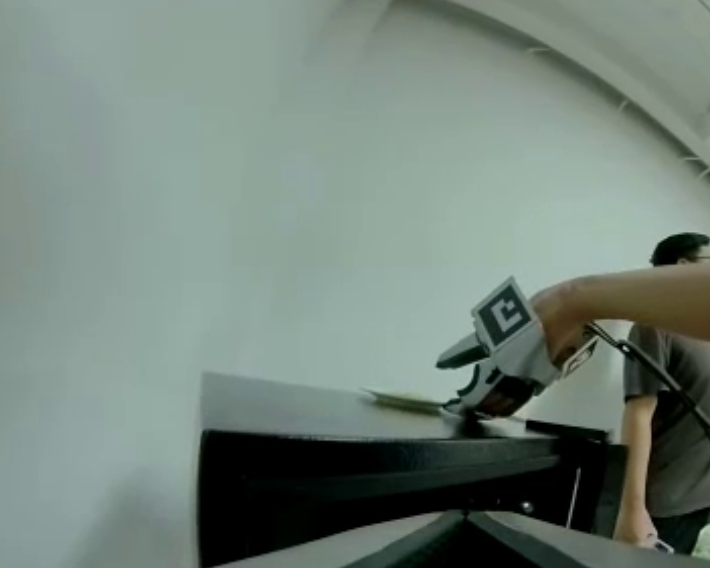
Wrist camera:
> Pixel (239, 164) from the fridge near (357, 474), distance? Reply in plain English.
Close to 104 centimeters.
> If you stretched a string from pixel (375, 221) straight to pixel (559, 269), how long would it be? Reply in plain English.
It comes to 70 centimeters.
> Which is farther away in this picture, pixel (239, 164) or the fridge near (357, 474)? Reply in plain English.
Pixel (239, 164) is further.
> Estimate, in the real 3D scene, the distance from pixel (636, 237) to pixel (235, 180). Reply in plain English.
160 centimeters or so.
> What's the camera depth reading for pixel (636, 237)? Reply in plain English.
Maybe 104 centimeters.
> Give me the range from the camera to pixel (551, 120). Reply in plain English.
114 centimeters, roughly.
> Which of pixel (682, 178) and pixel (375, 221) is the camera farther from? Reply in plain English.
pixel (682, 178)
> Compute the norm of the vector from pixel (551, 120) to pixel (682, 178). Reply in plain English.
approx 101 centimeters
